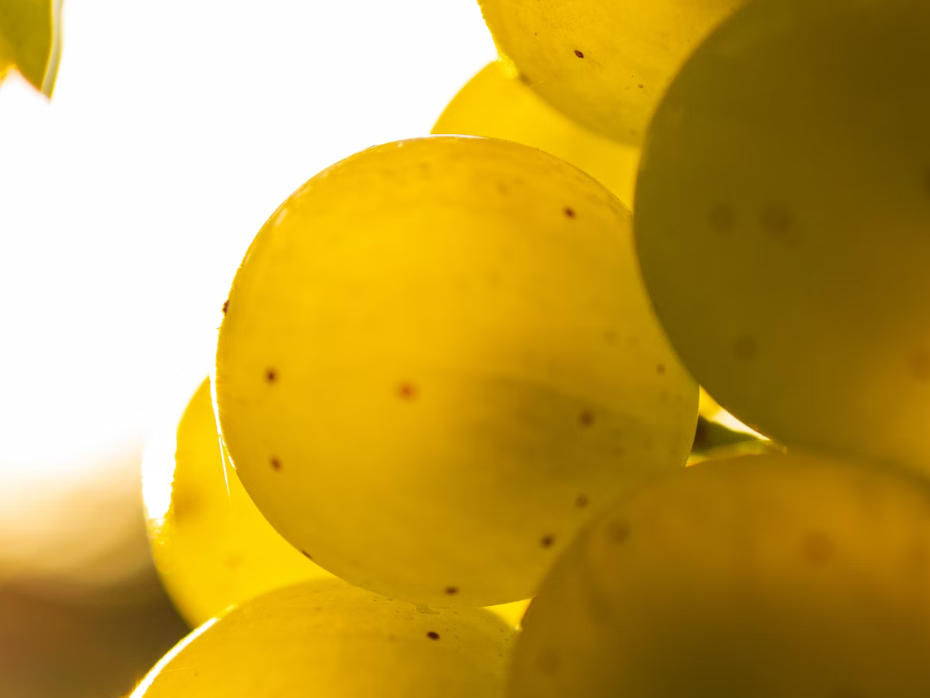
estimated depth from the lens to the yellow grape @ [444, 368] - 0.05 m
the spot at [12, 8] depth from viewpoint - 0.06 m
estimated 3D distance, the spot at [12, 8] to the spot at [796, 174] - 0.03 m
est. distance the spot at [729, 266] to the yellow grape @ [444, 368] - 0.01 m
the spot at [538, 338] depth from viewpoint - 0.05 m
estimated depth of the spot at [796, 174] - 0.04 m
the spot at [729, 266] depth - 0.04 m
